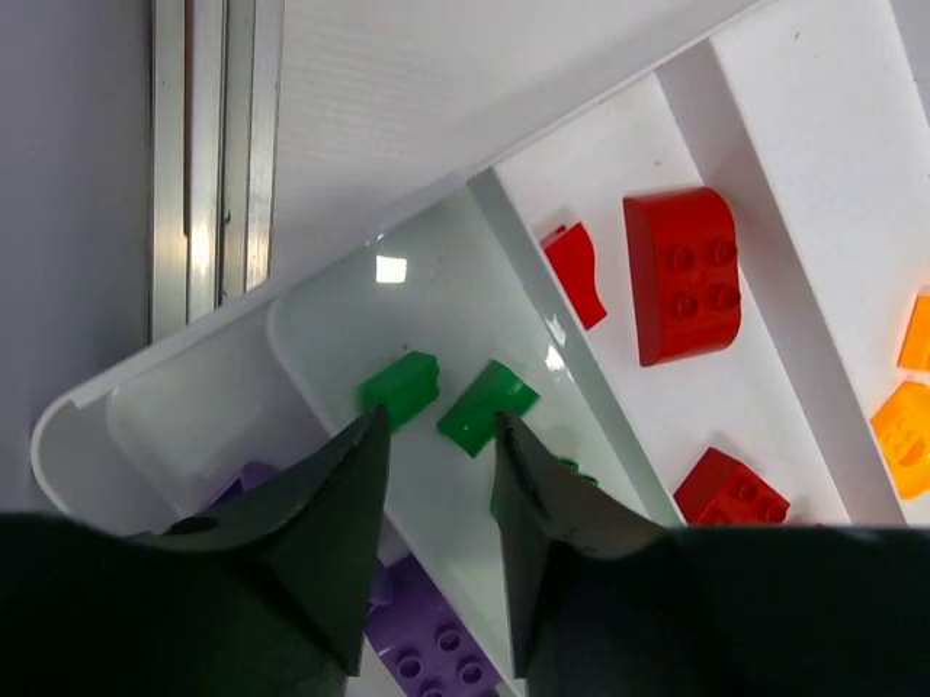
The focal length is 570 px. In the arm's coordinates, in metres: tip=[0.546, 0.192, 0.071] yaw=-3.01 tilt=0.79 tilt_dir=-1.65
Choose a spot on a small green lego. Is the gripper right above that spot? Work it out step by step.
Small green lego: pixel (404, 385)
Spot straight below the gripper: (421, 391)
Offset right in the picture ≈ -0.006 m
Offset up in the picture ≈ 0.003 m
Picture right, in the arm's axes = (cos(yaw), sin(yaw)) = (cos(-3.01), sin(-3.01)) = (-0.991, -0.131)
Picture up, in the arm's axes = (-sin(yaw), cos(yaw)) = (0.131, -0.991)
Move = offset right × picture right + offset up × picture up = -0.006 × (-0.991, -0.131) + 0.003 × (0.131, -0.991) = (0.006, -0.002) m
Goal = tip + move = (0.546, 0.192) + (0.006, -0.002) = (0.552, 0.190) m
Distance to move = √(0.006² + (-0.002)²) = 0.006 m
Lined up (within 0.02 m)? 0.006 < 0.02, so yes
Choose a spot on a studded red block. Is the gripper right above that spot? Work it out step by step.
Studded red block: pixel (683, 231)
Spot straight below the gripper: (421, 391)
Offset right in the picture ≈ 0.089 m
Offset up in the picture ≈ 0.055 m
Picture right, in the arm's axes = (cos(yaw), sin(yaw)) = (cos(-3.01), sin(-3.01)) = (-0.991, -0.131)
Picture up, in the arm's axes = (-sin(yaw), cos(yaw)) = (0.131, -0.991)
Move = offset right × picture right + offset up × picture up = 0.089 × (-0.991, -0.131) + 0.055 × (0.131, -0.991) = (-0.081, -0.066) m
Goal = tip + move = (0.546, 0.192) + (-0.081, -0.066) = (0.465, 0.126) m
Distance to move = √((-0.081)² + (-0.066)²) = 0.104 m
Lined up (within 0.02 m)? 0.104 ≥ 0.02, so no
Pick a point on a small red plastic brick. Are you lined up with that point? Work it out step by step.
Small red plastic brick: pixel (570, 250)
Spot straight below the gripper: (421, 391)
Offset right in the picture ≈ 0.050 m
Offset up in the picture ≈ 0.047 m
Picture right, in the arm's axes = (cos(yaw), sin(yaw)) = (cos(-3.01), sin(-3.01)) = (-0.991, -0.131)
Picture up, in the arm's axes = (-sin(yaw), cos(yaw)) = (0.131, -0.991)
Move = offset right × picture right + offset up × picture up = 0.050 × (-0.991, -0.131) + 0.047 × (0.131, -0.991) = (-0.043, -0.053) m
Goal = tip + move = (0.546, 0.192) + (-0.043, -0.053) = (0.503, 0.139) m
Distance to move = √((-0.043)² + (-0.053)²) = 0.068 m
Lined up (within 0.02 m)? 0.068 ≥ 0.02, so no
